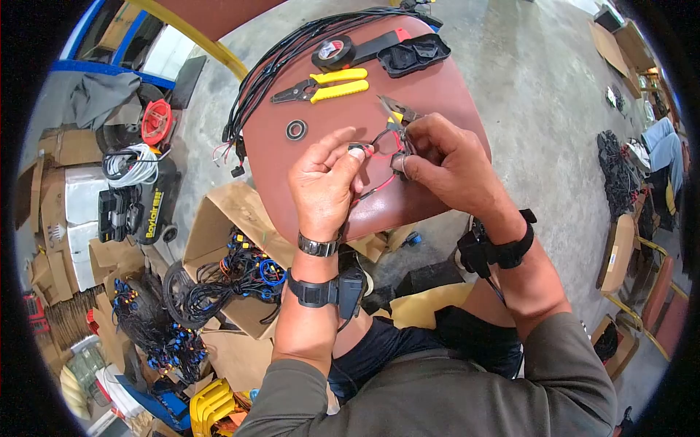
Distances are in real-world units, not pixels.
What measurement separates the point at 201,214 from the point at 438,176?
698 mm

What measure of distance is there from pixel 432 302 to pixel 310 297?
14.14 inches

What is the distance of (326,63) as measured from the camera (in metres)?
0.269

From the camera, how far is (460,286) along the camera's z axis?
517 millimetres

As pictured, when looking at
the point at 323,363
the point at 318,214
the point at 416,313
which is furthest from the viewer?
the point at 416,313

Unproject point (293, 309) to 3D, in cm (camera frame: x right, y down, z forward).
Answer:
(-8.6, 12.1, 28.6)

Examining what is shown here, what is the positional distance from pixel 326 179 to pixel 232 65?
37.3cm

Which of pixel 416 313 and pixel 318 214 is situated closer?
pixel 318 214

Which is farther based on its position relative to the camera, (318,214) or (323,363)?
(323,363)

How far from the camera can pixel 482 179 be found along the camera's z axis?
198 millimetres

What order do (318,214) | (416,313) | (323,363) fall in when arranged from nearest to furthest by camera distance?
(318,214)
(323,363)
(416,313)

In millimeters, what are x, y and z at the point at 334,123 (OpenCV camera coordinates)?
(-32, -148, 313)

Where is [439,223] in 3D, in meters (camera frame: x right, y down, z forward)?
(0.299, 0.005, 0.765)

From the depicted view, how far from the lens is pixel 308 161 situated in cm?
23.3

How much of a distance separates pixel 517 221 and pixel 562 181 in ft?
2.664

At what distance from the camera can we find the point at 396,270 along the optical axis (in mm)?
802

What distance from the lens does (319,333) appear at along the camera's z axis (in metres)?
0.290

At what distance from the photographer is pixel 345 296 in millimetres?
283

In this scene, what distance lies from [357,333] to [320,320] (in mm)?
132

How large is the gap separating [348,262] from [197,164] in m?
0.876

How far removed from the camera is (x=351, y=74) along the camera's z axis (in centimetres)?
28.9

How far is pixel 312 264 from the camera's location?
265mm
